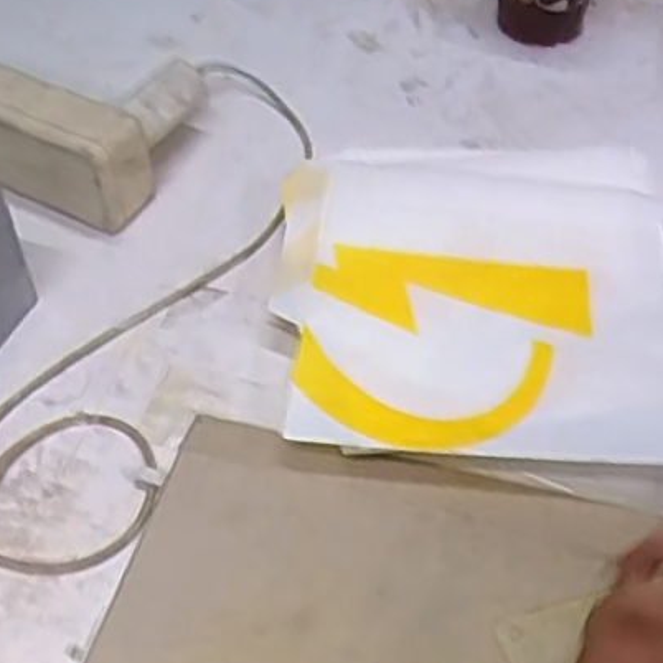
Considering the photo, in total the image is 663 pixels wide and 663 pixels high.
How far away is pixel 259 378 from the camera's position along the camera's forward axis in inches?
18.77

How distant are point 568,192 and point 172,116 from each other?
9.00 inches

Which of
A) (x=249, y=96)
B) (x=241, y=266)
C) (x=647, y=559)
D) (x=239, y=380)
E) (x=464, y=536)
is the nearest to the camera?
(x=647, y=559)

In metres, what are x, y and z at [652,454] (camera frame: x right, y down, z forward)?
(0.133, 0.051, 0.410)

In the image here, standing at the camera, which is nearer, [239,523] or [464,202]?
[239,523]

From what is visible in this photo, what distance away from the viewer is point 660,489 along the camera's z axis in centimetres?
43.1

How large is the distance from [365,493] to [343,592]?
4.6cm

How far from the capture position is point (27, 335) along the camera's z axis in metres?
0.502

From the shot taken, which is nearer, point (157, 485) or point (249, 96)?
point (157, 485)

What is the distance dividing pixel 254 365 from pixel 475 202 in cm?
14.7

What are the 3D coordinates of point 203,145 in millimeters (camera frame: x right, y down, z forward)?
(-79, -115, 604)

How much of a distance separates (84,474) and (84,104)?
20.5cm

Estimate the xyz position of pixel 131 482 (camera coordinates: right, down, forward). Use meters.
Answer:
(-0.088, 0.066, 0.443)

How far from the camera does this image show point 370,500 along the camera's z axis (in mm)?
430

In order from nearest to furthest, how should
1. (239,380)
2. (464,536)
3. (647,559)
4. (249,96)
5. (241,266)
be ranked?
(647,559)
(464,536)
(239,380)
(241,266)
(249,96)

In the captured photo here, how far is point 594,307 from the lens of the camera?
46.9 centimetres

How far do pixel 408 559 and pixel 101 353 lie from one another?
183 millimetres

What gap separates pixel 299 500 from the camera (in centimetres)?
43.1

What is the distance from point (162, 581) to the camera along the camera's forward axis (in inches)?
15.99

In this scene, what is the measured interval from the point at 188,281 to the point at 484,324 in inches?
6.35

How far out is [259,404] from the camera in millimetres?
468

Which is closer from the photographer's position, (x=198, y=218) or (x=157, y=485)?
(x=157, y=485)

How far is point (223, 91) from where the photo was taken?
24.66 inches
